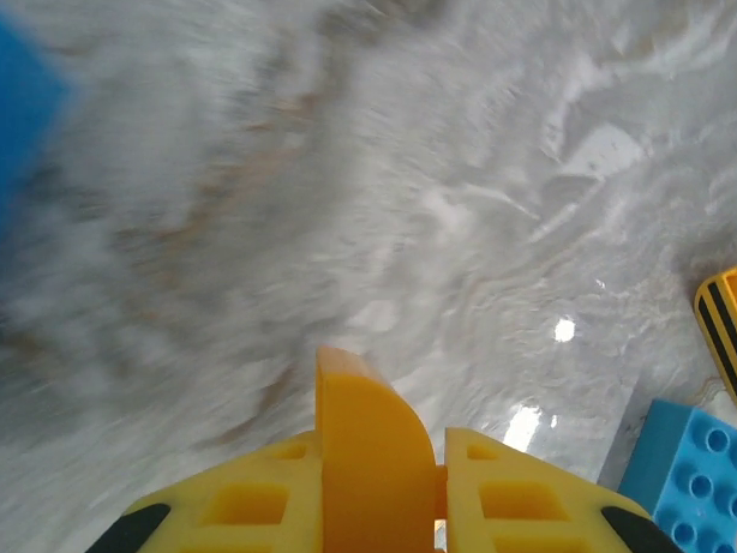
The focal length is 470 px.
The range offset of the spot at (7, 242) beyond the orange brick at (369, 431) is seven centimetres.
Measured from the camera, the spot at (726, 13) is twenty centimetres away.
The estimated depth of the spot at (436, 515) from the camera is eight centimetres.
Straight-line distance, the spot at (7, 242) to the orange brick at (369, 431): fourteen centimetres.
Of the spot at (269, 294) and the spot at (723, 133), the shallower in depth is the spot at (269, 294).
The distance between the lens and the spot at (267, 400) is sixteen centimetres.
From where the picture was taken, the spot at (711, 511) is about fifteen centimetres away.
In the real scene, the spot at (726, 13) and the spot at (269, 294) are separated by twenty-two centimetres, point to point.
